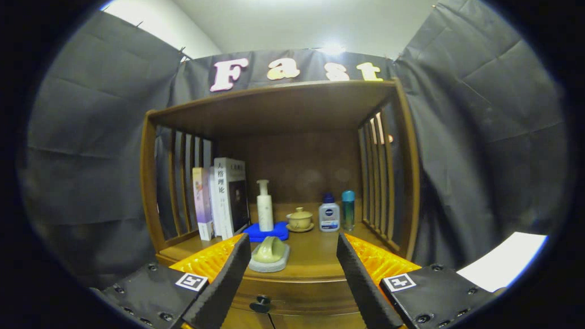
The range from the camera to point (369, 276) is 7.4 centimetres.
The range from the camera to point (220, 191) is 47.0 centimetres.
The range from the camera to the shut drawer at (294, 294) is 25.5 centimetres.
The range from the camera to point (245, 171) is 65.8 centimetres.
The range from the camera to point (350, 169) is 61.4 centimetres.
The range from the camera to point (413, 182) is 23.5 centimetres.
